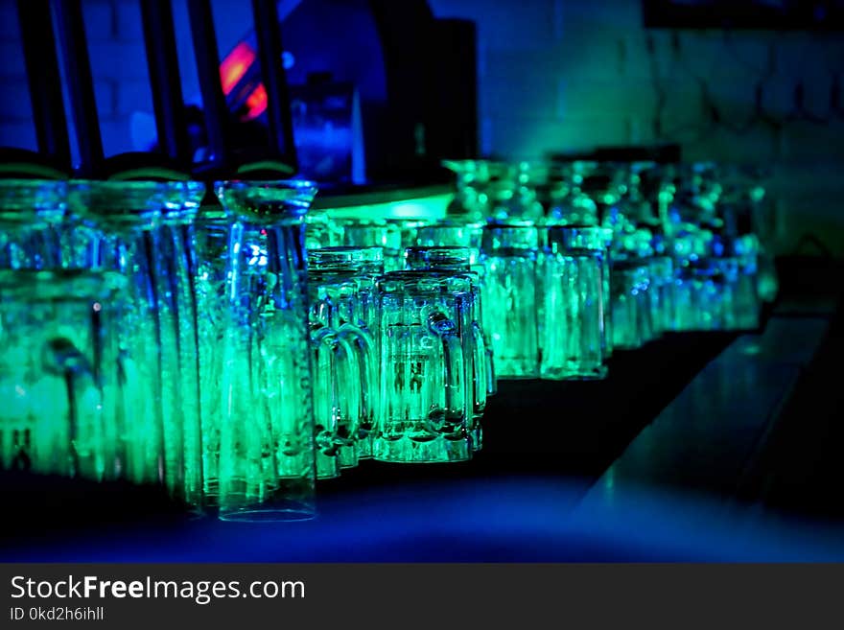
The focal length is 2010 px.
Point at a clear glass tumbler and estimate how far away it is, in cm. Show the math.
Location: (267, 356)
Endpoints: (267, 183), (267, 520)
Span in pixels = 520 − 183 = 337 px
Actual span ≈ 21.4 cm
Distance from the camera = focal length × actual span / span in pixels = 2010 × 21.4 / 337 = 127.6 cm
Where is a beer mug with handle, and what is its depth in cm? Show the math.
Location: (423, 367)
Endpoints: (423, 271), (425, 461)
Span in pixels = √((425 − 423)² + (461 − 271)²) = 190 px
Actual span ≈ 13.9 cm
Distance from the camera = focal length × actual span / span in pixels = 2010 × 13.9 / 190 = 147.0 cm
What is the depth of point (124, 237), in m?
1.221
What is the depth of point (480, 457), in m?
1.497
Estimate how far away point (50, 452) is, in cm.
118.5
